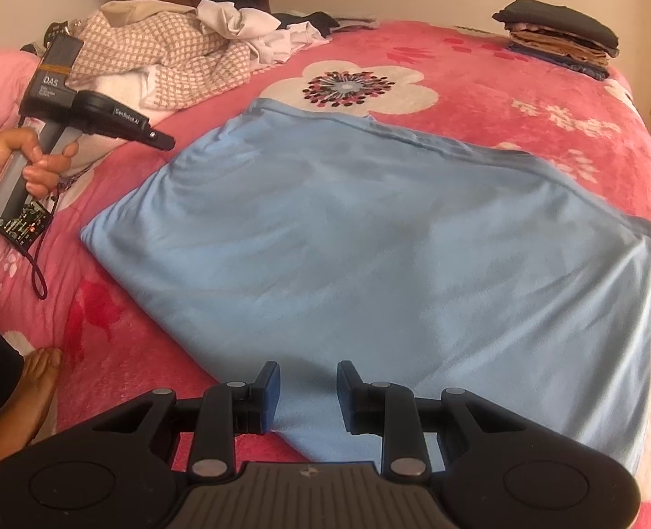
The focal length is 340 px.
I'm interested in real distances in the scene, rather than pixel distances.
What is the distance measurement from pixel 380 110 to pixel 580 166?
0.237 m

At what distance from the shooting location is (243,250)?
0.246 meters

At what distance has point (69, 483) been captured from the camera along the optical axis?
0.128ft

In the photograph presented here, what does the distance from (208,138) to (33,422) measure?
362mm

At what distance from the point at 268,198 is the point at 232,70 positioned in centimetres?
35.8

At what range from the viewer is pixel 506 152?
270 mm

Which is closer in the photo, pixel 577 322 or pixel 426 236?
pixel 577 322

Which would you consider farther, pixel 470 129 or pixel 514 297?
pixel 470 129

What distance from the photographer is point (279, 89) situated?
458 millimetres

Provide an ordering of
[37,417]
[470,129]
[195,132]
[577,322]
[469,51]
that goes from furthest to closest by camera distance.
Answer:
[469,51], [195,132], [470,129], [37,417], [577,322]

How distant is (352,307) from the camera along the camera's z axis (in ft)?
0.650

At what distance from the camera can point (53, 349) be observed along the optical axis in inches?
9.35

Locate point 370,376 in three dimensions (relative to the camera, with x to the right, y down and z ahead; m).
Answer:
(0.024, 0.058, 0.169)

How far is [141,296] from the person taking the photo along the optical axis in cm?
23.0

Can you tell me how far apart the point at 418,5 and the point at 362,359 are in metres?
1.798

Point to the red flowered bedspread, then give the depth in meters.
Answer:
(517,95), 0.381 meters

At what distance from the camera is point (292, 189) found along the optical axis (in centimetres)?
28.2

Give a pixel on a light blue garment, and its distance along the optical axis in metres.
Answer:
(381, 250), 0.223 metres

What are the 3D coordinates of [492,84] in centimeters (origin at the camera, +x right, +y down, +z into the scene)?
(24.9, -27.1, 41.2)
